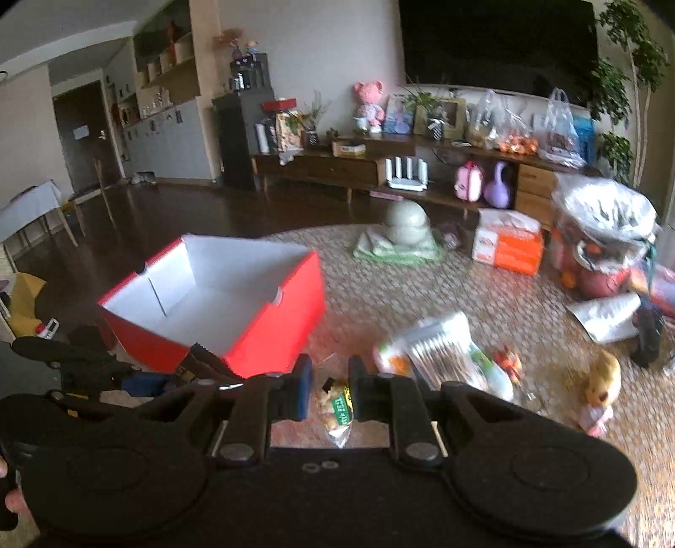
Q1. Which one is closer to the lens, the spot at (357, 344) or the spot at (230, 153), in this image?
A1. the spot at (357, 344)

Q2. The spot at (193, 131) or the spot at (241, 219), which one's closer?
A2. the spot at (241, 219)

Q3. Between the spot at (193, 131) and the spot at (465, 218), how far is it?
A3. 2.70 m

Q4. Please estimate how far the spot at (388, 20) lies from the spot at (357, 344).
A4. 2.11 m

Q5. Please identify which of the spot at (302, 108) and the spot at (465, 218) is nearest the camera.
A5. the spot at (465, 218)

Q6. The spot at (388, 20) is how far from the camera?
A6. 1.46 m

Q7. how far away is the spot at (241, 219) from the spot at (230, 153)
A7. 0.87 m

